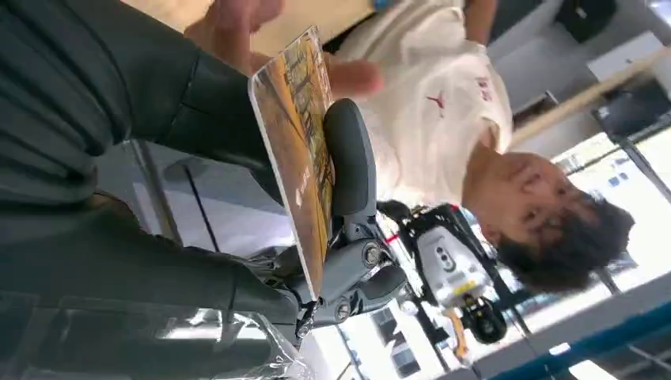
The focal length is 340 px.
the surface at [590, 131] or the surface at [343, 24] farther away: the surface at [590, 131]
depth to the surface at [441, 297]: 1.75 m
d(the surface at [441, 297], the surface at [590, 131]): 1.72 m
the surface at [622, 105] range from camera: 2.24 m
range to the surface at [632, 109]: 2.23 m
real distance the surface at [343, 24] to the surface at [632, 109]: 2.54 m
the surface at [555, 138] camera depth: 2.47 m
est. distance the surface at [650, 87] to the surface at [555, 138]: 0.59 m
